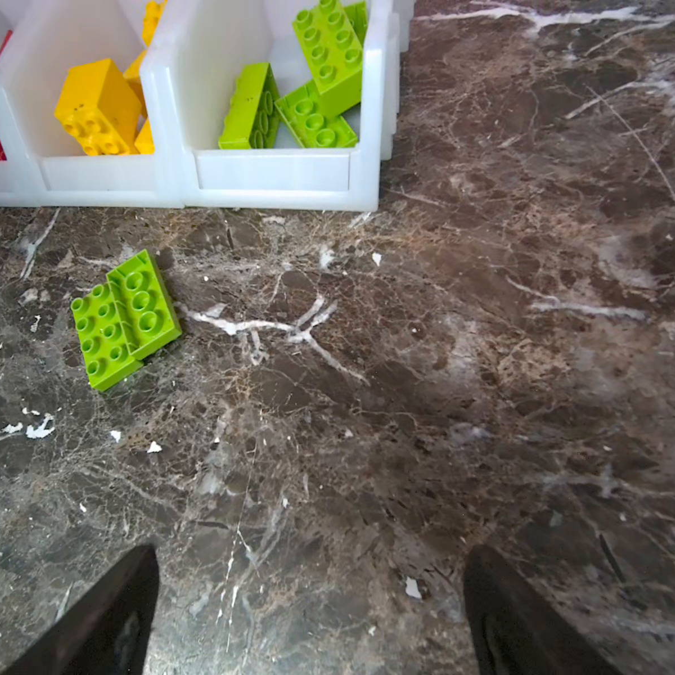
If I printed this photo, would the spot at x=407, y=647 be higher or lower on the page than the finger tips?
Lower
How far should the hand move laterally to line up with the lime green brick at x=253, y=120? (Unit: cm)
Left 3.0 centimetres
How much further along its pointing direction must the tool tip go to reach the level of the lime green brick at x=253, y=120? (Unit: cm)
20.8 centimetres
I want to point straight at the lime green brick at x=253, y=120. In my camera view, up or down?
Up
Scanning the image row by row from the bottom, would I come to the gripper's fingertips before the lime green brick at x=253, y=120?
Yes
